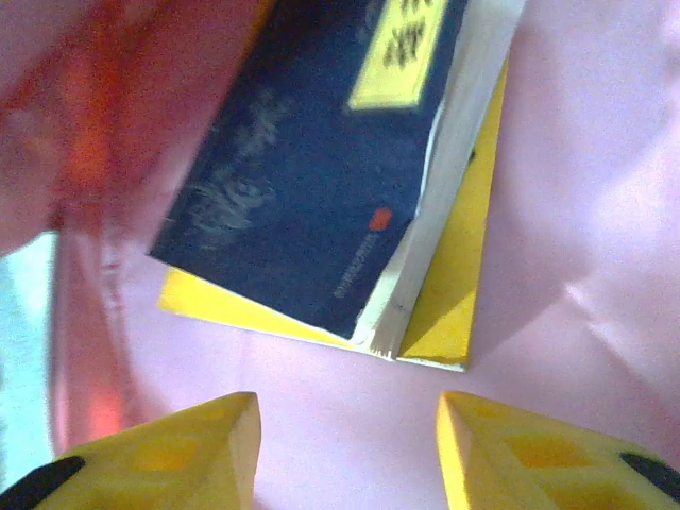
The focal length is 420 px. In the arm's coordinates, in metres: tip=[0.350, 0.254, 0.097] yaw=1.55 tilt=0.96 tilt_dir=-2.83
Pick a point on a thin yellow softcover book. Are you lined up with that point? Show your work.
Thin yellow softcover book: pixel (438, 337)
Spot straight below the gripper: (435, 426)
Gap right in the picture ≈ 0.005 m
Gap up in the picture ≈ 0.033 m
Picture right, in the arm's axes = (cos(yaw), sin(yaw)) = (cos(1.55), sin(1.55)) = (0.021, 1.000)
Picture up, in the arm's axes = (-sin(yaw), cos(yaw)) = (-1.000, 0.021)
Move = gap right · picture right + gap up · picture up = 0.005 · (0.021, 1.000) + 0.033 · (-1.000, 0.021) = (-0.033, 0.006) m
New position = tip + move = (0.350, 0.254) + (-0.033, 0.006) = (0.317, 0.260) m
Distance to move = √((-0.033)² + 0.006²) = 0.034 m
Lined up (within 0.02 m)? 0.034 ≥ 0.02, so no
